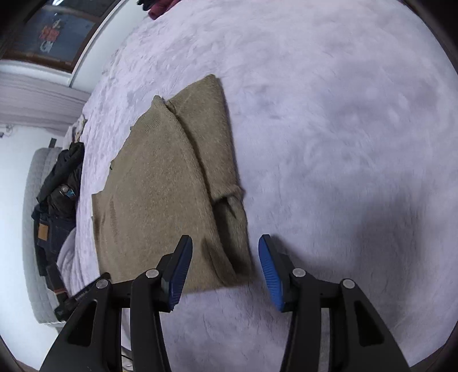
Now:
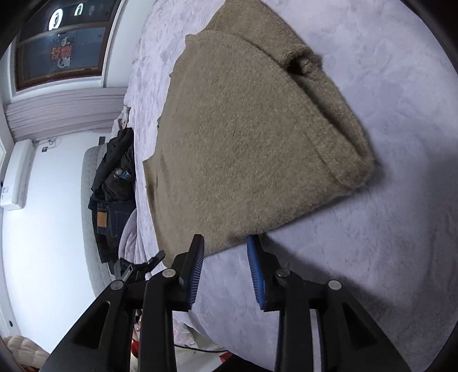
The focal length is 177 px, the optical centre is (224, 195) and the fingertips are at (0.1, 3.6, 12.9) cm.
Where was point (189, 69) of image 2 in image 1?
[148, 140]
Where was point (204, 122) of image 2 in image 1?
[152, 204]
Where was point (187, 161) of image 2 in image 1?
[135, 225]
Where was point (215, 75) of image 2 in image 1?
[166, 166]
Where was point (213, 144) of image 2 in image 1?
[157, 225]
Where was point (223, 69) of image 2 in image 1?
[172, 166]
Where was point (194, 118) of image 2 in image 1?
[144, 194]
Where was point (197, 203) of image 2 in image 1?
[139, 259]
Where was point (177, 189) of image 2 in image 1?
[123, 241]
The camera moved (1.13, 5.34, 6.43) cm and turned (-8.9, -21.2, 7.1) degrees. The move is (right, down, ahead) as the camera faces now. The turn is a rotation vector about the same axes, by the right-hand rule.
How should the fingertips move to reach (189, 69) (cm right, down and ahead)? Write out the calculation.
In image 1: (148, 140)
Lens distortion: too large to triangulate
Estimated depth ~ 17.8 cm
Right of the camera ~ -4.4 cm
Down from the camera ~ -15.8 cm
Offset = (right, down, depth) - fingertips = (-4.4, -15.8, 17.8) - (0.1, 3.6, 12.9) = (-4.5, -19.4, 4.9) cm
Between the fingers? no
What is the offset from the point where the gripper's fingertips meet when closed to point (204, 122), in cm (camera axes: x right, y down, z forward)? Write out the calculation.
In image 1: (152, 204)
Lens distortion: too large to triangulate
Estimated depth ~ 15.4 cm
Right of the camera ~ -1.9 cm
Down from the camera ~ -6.8 cm
Offset = (right, down, depth) - fingertips = (-1.9, -6.8, 15.4) - (0.1, 3.6, 12.9) = (-2.0, -10.4, 2.5) cm
Between the fingers? no
